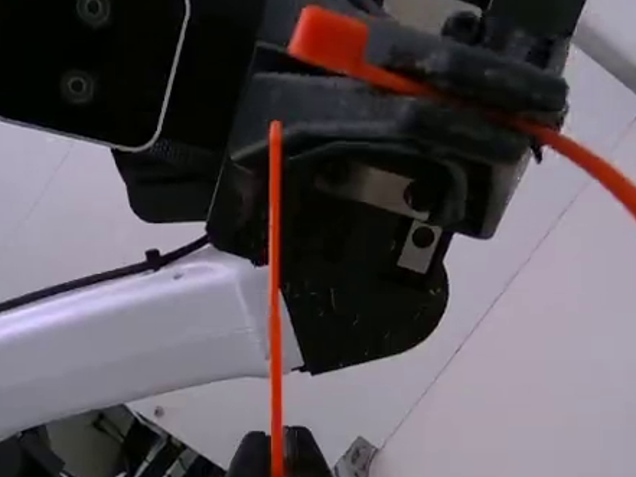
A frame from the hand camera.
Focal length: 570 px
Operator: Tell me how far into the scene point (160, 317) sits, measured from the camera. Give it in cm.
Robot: around 23.5 cm
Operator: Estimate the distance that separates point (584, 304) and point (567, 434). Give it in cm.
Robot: around 16.1 cm
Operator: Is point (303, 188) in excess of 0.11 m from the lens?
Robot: yes
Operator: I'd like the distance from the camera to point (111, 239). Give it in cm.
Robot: around 75.3 cm
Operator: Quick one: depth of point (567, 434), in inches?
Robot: around 21.1 in
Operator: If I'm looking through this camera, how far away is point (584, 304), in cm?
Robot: around 63.8 cm
